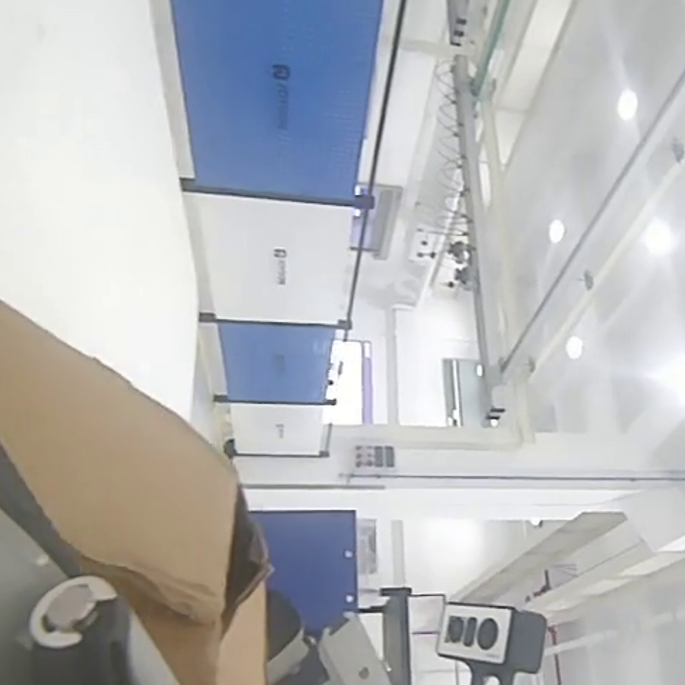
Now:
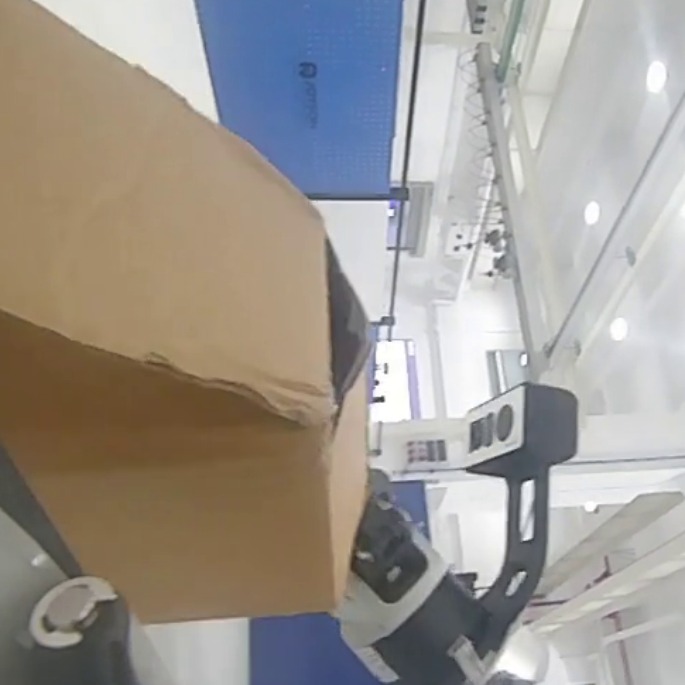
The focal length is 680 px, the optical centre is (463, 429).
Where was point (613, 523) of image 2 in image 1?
[555, 538]
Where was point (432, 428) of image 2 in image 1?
[382, 434]
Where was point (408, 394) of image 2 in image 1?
[361, 397]
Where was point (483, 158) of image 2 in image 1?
[453, 170]
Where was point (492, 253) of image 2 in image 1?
[454, 264]
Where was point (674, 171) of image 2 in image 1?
[637, 199]
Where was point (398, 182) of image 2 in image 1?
[366, 186]
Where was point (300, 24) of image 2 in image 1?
[277, 26]
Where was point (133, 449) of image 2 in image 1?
hidden
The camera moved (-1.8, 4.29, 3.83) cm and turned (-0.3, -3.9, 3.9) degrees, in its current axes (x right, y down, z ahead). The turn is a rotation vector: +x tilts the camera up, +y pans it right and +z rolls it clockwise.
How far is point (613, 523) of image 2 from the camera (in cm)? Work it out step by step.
Match in image 1: (555, 538)
Lens distortion: small
Without the rotation = (555, 538) rotated by (0.3, 3.9, -3.9) degrees = (610, 527)
Shift in y = 527 - 523 = 4 px, too small to triangulate
Estimated depth ≈ 728.2 cm
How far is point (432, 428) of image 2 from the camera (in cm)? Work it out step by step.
Match in image 1: (382, 434)
Lens distortion: small
Without the rotation = (382, 434) rotated by (0.3, 3.9, -3.9) degrees = (429, 434)
Shift in y = 434 - 428 = 6 px, too small to triangulate
Estimated depth ≈ 622.3 cm
